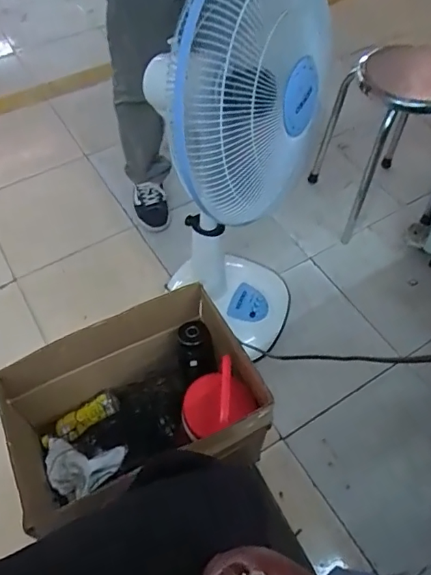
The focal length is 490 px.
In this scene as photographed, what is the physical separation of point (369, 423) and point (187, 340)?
0.526 metres

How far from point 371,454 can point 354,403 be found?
126 millimetres

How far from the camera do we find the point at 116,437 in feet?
3.850

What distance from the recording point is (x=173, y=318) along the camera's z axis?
109.2cm

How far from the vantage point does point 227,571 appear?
28.3cm

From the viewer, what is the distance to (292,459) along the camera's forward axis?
1190 mm

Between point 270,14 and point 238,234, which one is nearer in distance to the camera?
point 270,14

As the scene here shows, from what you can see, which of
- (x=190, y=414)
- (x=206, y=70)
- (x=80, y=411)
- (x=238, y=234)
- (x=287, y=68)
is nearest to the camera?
(x=206, y=70)

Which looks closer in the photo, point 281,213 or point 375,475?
point 375,475

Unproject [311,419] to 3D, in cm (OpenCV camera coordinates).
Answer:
(24.2, 33.3, 126.2)

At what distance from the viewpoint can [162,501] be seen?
44.9 centimetres

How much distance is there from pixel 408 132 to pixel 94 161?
3.821 feet

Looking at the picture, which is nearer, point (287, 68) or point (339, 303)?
point (287, 68)

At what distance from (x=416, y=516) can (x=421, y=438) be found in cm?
17.6

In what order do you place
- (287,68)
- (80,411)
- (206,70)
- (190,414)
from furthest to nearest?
(80,411) > (190,414) > (287,68) > (206,70)

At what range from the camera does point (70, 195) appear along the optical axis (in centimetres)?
165.3

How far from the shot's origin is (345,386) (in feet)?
4.235

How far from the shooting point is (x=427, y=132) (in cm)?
185.8

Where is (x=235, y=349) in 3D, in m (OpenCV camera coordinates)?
(0.039, 0.121, 0.979)

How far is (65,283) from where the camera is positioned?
1.525 metres

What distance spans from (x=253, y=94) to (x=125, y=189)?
1.032 meters

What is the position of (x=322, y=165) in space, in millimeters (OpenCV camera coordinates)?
(362, -416, 1657)

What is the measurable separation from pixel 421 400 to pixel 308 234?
59.0 centimetres
